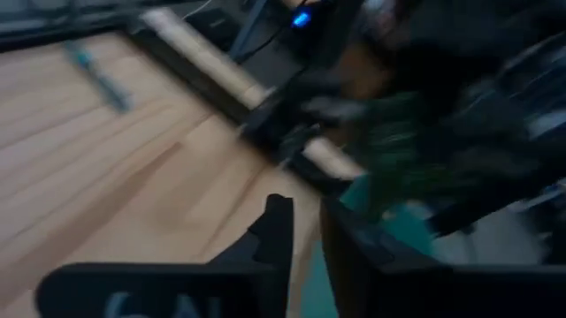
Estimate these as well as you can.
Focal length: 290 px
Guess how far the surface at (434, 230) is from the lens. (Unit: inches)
The depth is 21.1 in.
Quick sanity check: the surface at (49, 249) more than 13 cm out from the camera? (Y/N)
Y.
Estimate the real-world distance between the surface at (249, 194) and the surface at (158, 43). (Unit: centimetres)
Estimated: 37.0 cm.
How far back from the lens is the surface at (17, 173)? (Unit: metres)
Looks like 0.319 m.
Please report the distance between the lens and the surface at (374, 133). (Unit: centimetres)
I'd say 20.8 cm.
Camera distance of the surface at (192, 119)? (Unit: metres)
Roughly 0.530 m from the viewpoint.
